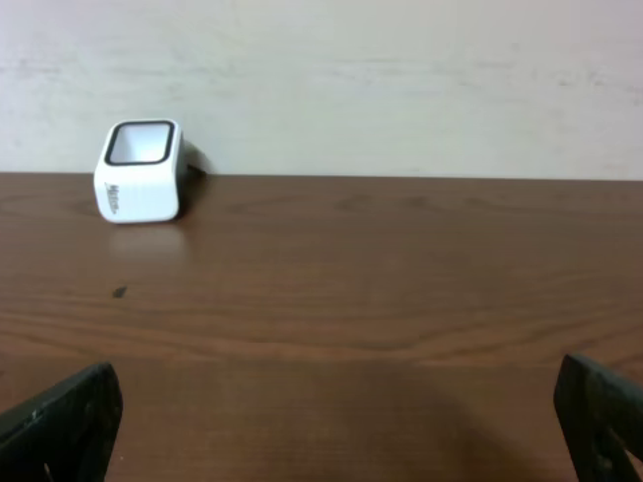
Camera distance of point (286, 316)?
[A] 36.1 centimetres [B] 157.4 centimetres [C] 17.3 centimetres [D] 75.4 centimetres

[A] 36.1 centimetres

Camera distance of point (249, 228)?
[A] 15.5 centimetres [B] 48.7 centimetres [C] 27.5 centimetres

[B] 48.7 centimetres

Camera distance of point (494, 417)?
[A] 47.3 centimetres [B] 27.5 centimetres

[B] 27.5 centimetres

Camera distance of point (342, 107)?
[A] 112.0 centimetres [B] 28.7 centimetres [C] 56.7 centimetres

[C] 56.7 centimetres

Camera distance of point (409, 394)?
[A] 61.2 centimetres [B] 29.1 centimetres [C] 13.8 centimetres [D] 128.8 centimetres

[B] 29.1 centimetres

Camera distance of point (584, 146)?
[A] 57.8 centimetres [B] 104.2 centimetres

[A] 57.8 centimetres

